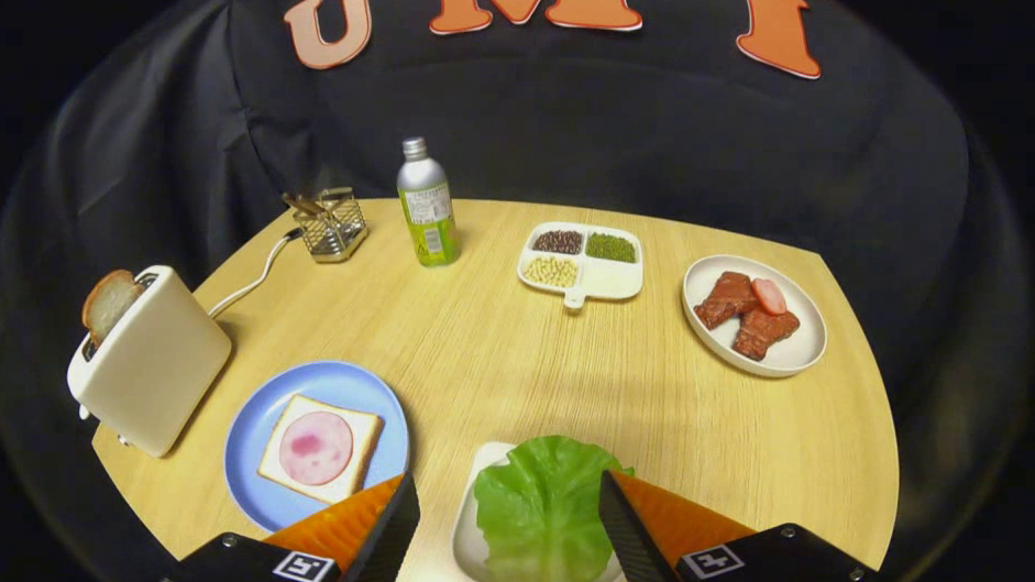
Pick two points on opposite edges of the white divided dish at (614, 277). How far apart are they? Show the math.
Real size ≈ 16.2 cm
Edge pixels: (517, 266), (642, 266)
Apparent size = 642 − 517 = 125 px
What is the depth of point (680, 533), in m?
0.087
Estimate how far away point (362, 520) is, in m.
0.098
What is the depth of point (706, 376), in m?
0.326
